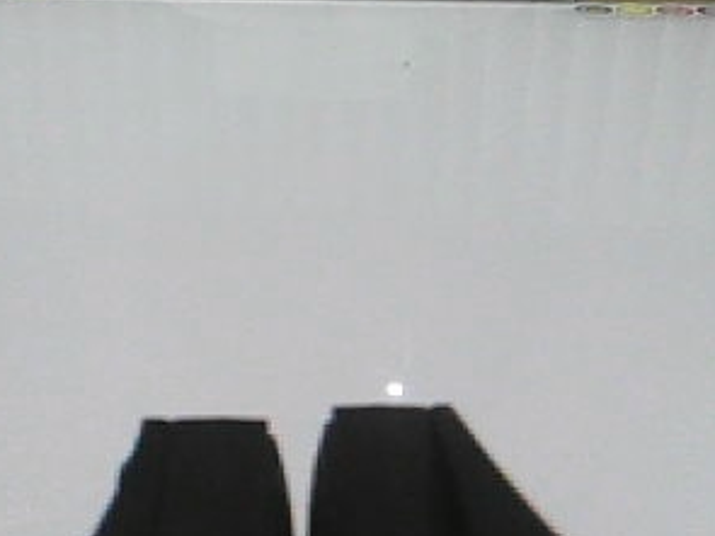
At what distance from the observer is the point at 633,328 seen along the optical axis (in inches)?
19.79

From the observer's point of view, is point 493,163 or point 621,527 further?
point 493,163

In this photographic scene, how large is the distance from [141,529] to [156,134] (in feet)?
1.857

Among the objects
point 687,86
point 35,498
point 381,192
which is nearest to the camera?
point 35,498

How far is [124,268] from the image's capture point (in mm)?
526

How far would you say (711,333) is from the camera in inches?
19.74

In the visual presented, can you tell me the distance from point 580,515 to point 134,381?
0.552 ft

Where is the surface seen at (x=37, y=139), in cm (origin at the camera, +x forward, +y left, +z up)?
(64.3, 17.6, 7.0)

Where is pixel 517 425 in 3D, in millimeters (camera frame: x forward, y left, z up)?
(443, -57, -56)

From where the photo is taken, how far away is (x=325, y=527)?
0.350ft

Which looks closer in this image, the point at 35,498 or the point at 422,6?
the point at 35,498

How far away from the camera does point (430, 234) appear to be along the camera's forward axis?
56.4 cm

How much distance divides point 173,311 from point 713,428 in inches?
8.39

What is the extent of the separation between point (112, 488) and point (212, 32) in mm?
465

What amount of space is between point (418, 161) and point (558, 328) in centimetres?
16.6

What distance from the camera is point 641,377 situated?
1.548 ft

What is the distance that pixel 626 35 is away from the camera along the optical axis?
0.818m

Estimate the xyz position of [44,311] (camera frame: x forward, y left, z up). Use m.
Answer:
(0.493, 0.130, -0.018)

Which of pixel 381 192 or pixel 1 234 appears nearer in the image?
pixel 1 234

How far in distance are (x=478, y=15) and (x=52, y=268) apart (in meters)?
0.430

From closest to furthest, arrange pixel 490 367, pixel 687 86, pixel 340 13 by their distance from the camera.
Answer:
pixel 490 367, pixel 687 86, pixel 340 13

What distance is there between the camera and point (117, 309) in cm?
49.6

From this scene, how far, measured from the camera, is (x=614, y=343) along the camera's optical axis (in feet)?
1.612
